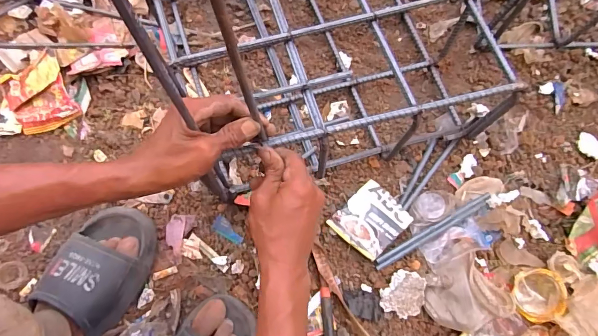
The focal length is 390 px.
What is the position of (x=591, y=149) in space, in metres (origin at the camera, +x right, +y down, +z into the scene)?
(0.449, -0.029, 0.594)

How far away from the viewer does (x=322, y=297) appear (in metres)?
0.51

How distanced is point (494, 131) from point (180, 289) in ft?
1.70

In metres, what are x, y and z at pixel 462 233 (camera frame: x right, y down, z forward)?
(0.235, 0.093, 0.553)

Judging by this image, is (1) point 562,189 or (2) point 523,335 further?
(1) point 562,189

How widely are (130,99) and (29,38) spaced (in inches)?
8.76

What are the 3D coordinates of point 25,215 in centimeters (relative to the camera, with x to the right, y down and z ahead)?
(-23.3, 4.1, 33.0)

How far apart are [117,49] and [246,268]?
420mm

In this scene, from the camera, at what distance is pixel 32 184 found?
327mm

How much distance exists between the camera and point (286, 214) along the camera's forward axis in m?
0.36

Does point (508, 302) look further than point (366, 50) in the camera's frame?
No

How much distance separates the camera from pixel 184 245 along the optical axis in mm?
543

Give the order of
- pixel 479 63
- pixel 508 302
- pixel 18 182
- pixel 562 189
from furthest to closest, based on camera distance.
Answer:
pixel 479 63
pixel 562 189
pixel 508 302
pixel 18 182

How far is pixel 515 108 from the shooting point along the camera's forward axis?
61.7 centimetres

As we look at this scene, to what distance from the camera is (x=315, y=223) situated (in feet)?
1.25

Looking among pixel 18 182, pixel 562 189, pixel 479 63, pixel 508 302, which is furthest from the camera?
pixel 479 63

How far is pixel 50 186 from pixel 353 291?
38.1cm

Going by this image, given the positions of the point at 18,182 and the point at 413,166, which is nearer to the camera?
the point at 18,182

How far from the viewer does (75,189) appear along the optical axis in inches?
13.23

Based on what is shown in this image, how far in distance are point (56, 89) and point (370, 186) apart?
0.49 m

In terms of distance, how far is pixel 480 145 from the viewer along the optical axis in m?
0.59

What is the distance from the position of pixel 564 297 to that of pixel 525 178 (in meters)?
0.17

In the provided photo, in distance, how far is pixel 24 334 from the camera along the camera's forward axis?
37.0 centimetres
